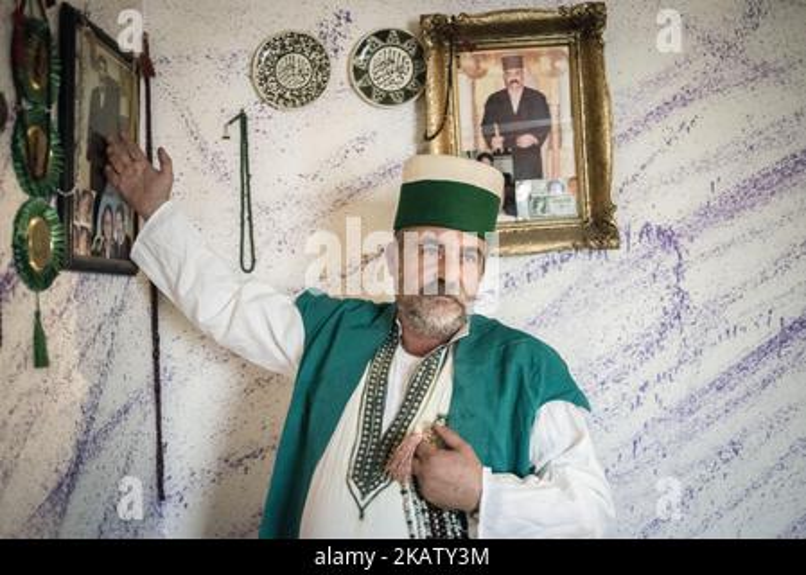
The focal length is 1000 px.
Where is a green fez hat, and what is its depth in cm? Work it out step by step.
Pixel: (449, 194)
Edge pixels: (401, 193), (501, 194)
Apparent span = sqrt((501 - 401)**2 + (194 - 193)**2) = 100 px
Physical span ~ 19.9 cm
Depth = focal length * physical span / apparent span = 1000 * 19.9 / 100 = 199.0 cm
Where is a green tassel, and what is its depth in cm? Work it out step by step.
Pixel: (40, 340)
Edge pixels: (36, 297), (42, 367)
Apparent span = sqrt((42 - 36)**2 + (367 - 297)**2) = 70 px
Physical span ~ 11.9 cm
Depth = focal length * physical span / apparent span = 1000 * 11.9 / 70 = 170.0 cm
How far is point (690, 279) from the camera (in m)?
2.173
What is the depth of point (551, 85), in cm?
215.9
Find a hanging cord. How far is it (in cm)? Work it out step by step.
Pixel: (153, 290)
Edge pixels: (146, 35), (160, 502)
Apparent span = sqrt((160 - 146)**2 + (502 - 35)**2) = 467 px
Physical span ~ 100.4 cm
Depth = focal length * physical span / apparent span = 1000 * 100.4 / 467 = 215.0 cm
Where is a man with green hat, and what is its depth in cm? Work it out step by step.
Pixel: (394, 374)
Edge pixels: (110, 162), (602, 532)
Apparent span = sqrt((602 - 110)**2 + (532 - 162)**2) = 616 px
Physical span ~ 117.6 cm
Depth = focal length * physical span / apparent span = 1000 * 117.6 / 616 = 190.9 cm
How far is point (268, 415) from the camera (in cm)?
223.1
